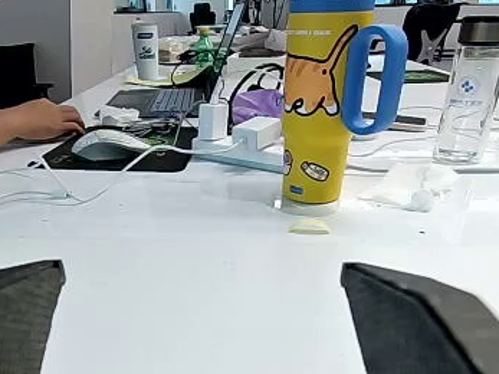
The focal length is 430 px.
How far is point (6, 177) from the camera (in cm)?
61.1
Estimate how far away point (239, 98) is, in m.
0.710
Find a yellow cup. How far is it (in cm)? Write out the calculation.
Position in the image: (330, 32)
Endpoints: (286, 98), (398, 102)
Size in pixels = sqrt((398 - 286)**2 + (102 - 98)**2) = 112 px
Physical size ~ 11.1 cm
Distance from the camera = focal length * physical size / size in pixels = 430 * 11.1 / 112 = 42.6 cm
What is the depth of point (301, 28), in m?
0.431
